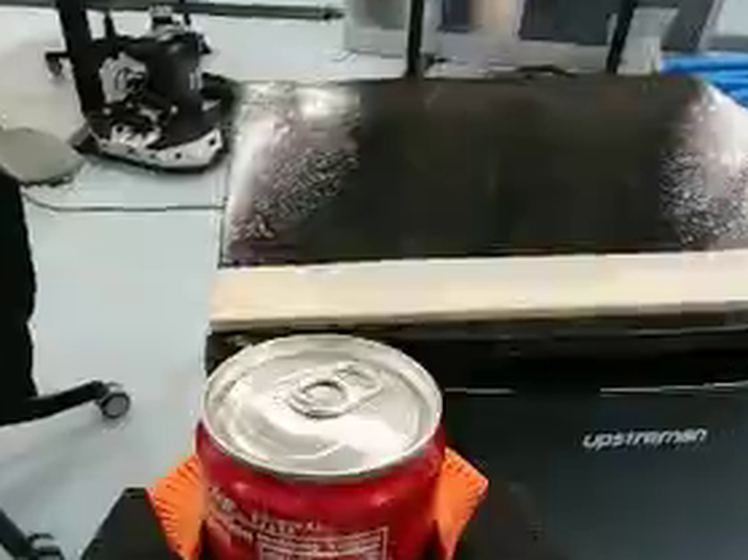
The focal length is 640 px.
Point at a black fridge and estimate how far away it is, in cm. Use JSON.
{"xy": [738, 355], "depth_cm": 34.2}
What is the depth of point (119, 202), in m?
2.150
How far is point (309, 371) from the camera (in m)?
0.163
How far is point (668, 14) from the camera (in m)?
2.800
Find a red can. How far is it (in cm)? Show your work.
Pixel: (323, 440)
Endpoints: (210, 546), (424, 546)
Span in pixels = 424 - 210 = 214 px
True span ≈ 5.1 cm
Depth = focal length * true span / span in pixels = 640 * 5.1 / 214 = 15.3 cm
